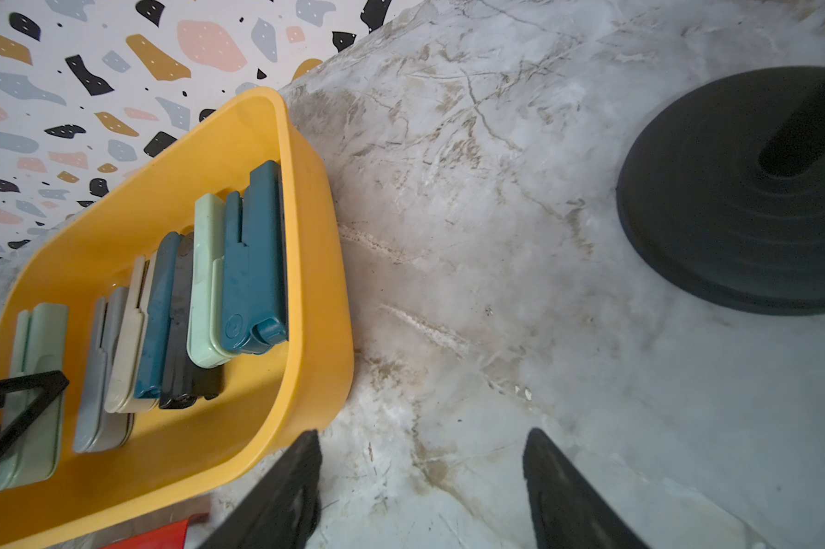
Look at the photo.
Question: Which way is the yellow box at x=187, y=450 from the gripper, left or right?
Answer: Left

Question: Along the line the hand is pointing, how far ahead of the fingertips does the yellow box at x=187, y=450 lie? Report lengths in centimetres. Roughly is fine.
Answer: 9 centimetres

